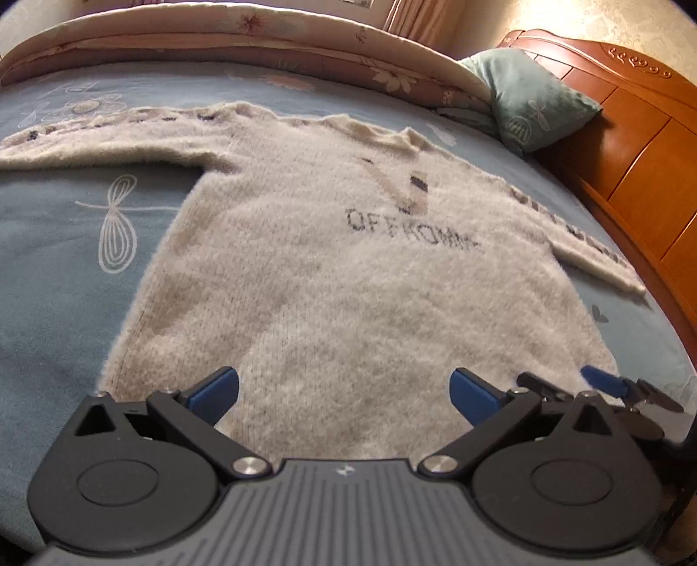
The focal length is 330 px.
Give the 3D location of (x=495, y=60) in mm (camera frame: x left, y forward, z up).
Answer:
(-595, 931, 920)

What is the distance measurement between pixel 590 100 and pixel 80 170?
1.276 m

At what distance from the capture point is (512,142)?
0.876 metres

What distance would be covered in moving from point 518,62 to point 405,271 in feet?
4.036

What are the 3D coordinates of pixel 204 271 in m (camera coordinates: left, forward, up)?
(0.091, 0.196, 0.015)

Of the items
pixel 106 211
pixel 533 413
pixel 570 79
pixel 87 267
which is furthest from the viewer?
pixel 570 79

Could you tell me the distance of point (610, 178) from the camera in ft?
2.222

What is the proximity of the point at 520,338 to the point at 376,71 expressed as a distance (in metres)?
0.935

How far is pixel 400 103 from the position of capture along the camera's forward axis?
0.835 m

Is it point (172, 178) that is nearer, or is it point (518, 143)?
point (172, 178)

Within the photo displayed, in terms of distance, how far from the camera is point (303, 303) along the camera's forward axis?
0.680ft

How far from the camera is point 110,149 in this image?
25.3 centimetres

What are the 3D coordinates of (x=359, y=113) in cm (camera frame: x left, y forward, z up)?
(-2.9, 60.0, 37.3)

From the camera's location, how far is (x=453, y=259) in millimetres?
291

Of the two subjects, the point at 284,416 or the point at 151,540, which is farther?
the point at 284,416

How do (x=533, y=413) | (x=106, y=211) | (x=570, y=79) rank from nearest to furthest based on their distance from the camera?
(x=533, y=413) → (x=106, y=211) → (x=570, y=79)

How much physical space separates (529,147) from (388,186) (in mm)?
825

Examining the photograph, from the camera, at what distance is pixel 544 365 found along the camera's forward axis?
0.236 metres

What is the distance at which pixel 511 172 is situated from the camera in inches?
26.27

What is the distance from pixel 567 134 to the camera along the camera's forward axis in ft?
2.578

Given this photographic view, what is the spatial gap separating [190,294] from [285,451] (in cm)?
10.6

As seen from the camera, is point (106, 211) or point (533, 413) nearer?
point (533, 413)

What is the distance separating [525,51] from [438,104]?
79.7 centimetres
